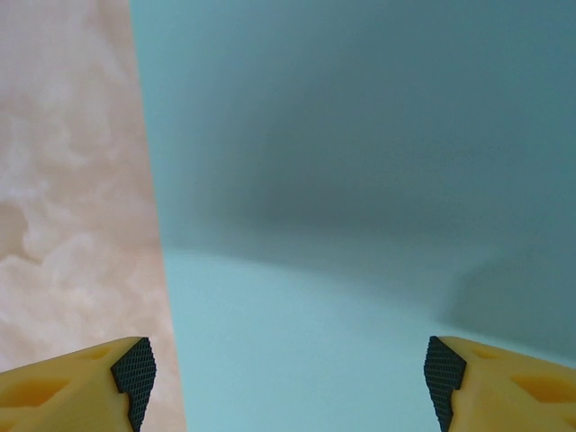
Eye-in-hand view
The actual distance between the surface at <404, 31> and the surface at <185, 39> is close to 64 mm.
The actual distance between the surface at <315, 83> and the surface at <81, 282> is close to 120 mm.
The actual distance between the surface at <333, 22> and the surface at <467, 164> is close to 53 mm.
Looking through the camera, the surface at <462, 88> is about 90 mm away.
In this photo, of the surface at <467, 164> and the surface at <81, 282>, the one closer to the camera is the surface at <467, 164>.
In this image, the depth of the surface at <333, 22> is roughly 95 mm.
